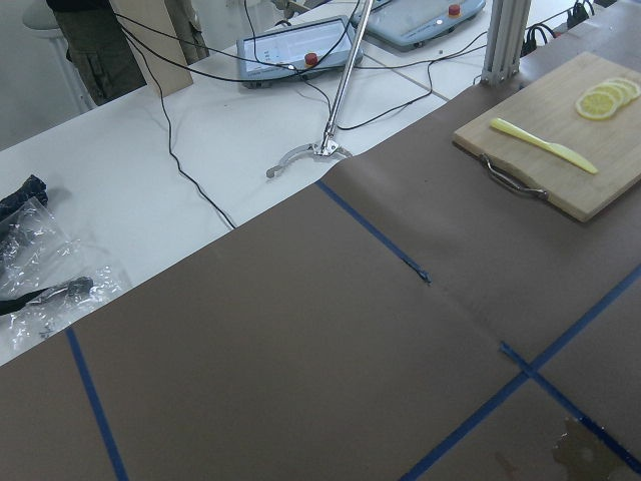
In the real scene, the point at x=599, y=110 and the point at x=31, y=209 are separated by 96.1 centimeters, point to point.
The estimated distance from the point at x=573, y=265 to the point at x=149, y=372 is 52.9 centimeters.
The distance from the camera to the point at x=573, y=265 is 57.4 centimeters.
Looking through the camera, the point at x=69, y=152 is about 103.5 centimeters away.
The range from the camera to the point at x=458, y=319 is 54.5 centimeters.
